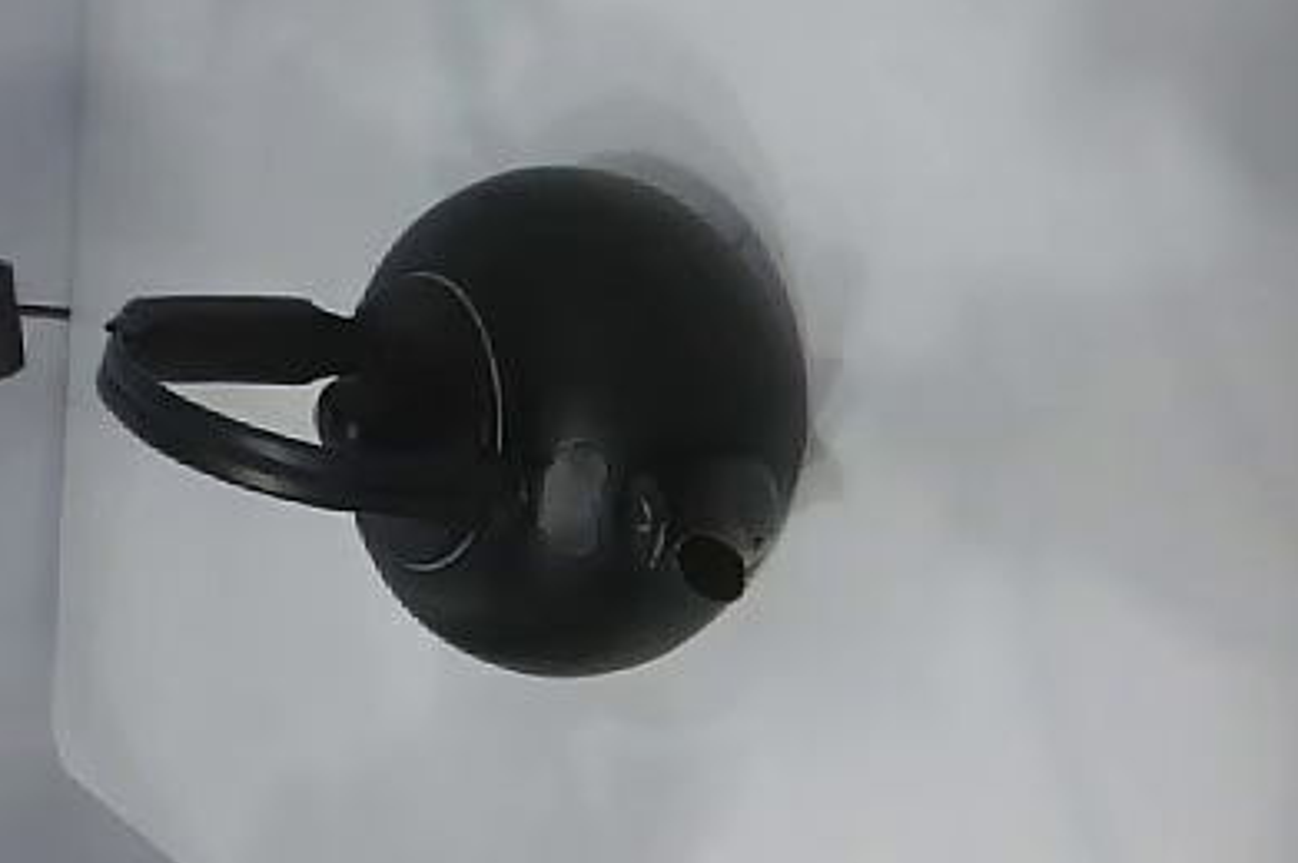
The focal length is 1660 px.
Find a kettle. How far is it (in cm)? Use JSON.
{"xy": [559, 416], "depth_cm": 38.8}
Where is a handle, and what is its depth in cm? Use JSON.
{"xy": [167, 343], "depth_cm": 36.2}
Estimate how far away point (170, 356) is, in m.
0.363
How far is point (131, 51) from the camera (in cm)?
68.3
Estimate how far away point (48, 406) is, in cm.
72.5
